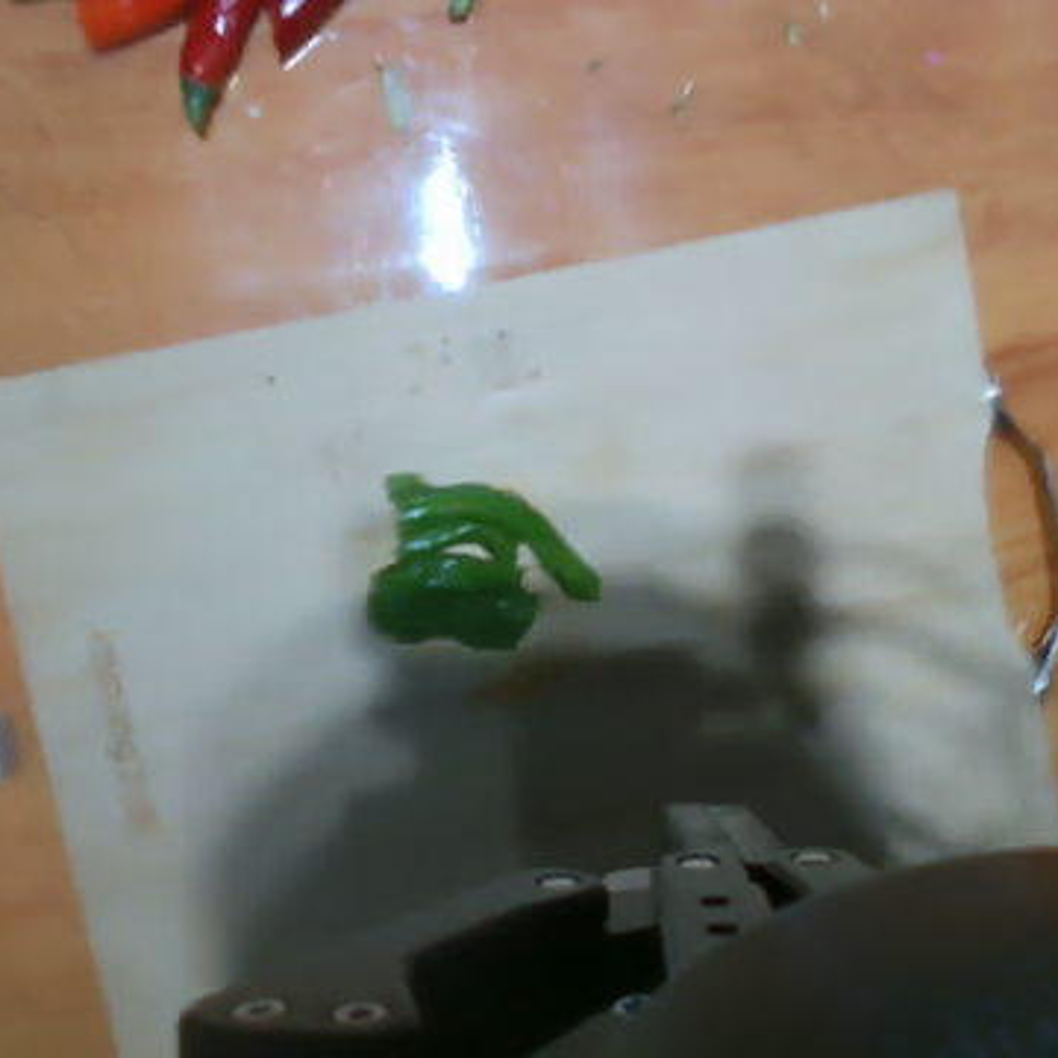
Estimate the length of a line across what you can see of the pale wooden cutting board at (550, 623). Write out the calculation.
Physical size ≈ 32.3 cm
Edges: (41, 726), (989, 535)
Size in the image = sqrt((989 - 41)^2 + (726 - 535)^2) = 967 px
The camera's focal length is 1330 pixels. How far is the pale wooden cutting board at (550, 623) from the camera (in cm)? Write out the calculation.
Distance = focal length * physical size / size in the image = 1330 * 32.3 / 967 = 44.4 cm
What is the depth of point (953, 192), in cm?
45.4
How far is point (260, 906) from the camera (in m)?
0.451
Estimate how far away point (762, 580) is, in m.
0.448
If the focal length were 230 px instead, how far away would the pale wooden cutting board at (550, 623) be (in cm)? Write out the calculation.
Distance = focal length * physical size / size in the image = 230 * 32.3 / 967 = 7.7 cm
